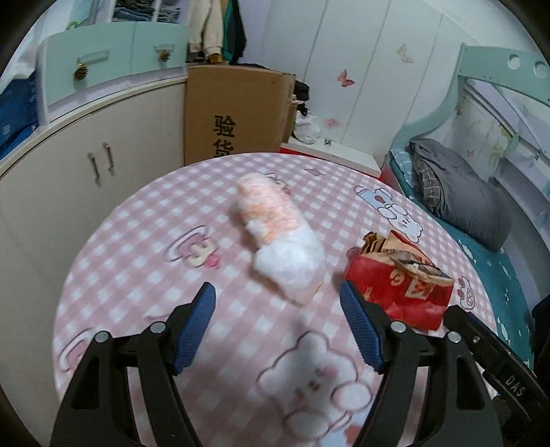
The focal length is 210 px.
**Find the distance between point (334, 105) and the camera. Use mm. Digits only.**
1290

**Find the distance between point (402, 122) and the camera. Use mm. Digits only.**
1232

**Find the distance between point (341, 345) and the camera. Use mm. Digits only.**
149

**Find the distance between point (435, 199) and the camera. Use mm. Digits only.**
888

